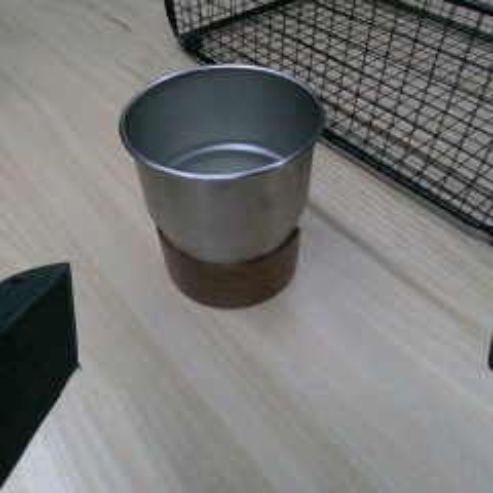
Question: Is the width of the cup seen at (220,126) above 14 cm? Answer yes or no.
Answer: no

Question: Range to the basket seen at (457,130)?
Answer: 29.4 cm

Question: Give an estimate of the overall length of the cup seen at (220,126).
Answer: 10.7 cm

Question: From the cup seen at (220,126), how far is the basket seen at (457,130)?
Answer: 17.2 cm

